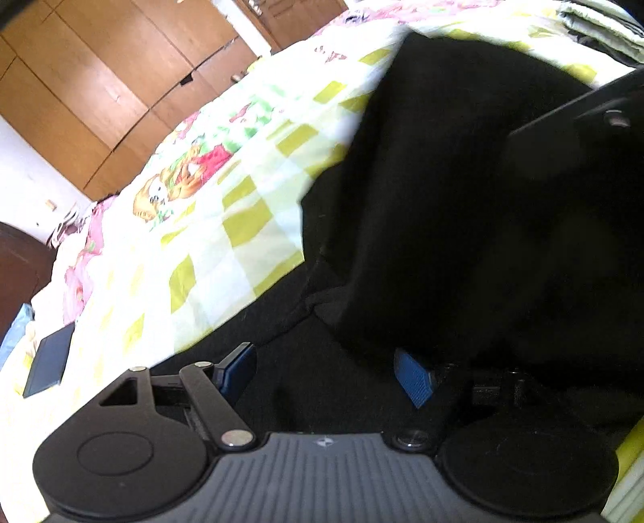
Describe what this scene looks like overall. The view is of a bed in a room, with a patterned cover over it and black fabric lying in front of the camera. Wooden cabinet doors stand in the background, and there is folded fabric at the upper right. The dark jaws of a gripper reach in from the bottom edge.
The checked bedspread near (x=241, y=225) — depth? In this image, the depth of the checked bedspread near (x=241, y=225) is roughly 0.302 metres.
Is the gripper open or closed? The gripper is open.
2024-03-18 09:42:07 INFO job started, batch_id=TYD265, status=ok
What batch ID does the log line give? The batch ID is TYD265.
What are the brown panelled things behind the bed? Wooden cabinet doors
